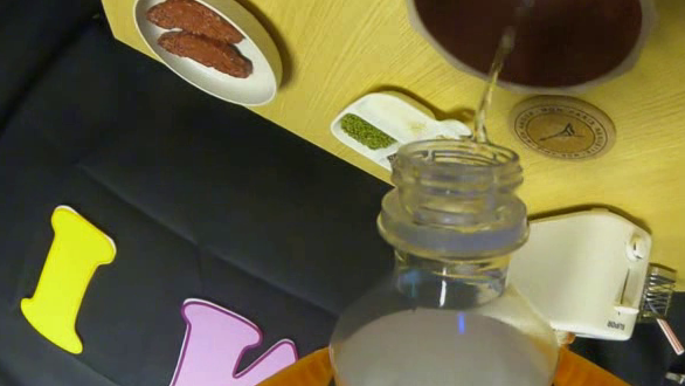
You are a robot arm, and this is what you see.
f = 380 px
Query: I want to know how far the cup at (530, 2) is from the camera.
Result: About 15.0 centimetres.
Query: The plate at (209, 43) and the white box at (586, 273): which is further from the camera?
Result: The plate.
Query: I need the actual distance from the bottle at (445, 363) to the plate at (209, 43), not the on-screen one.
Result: About 42.0 centimetres.
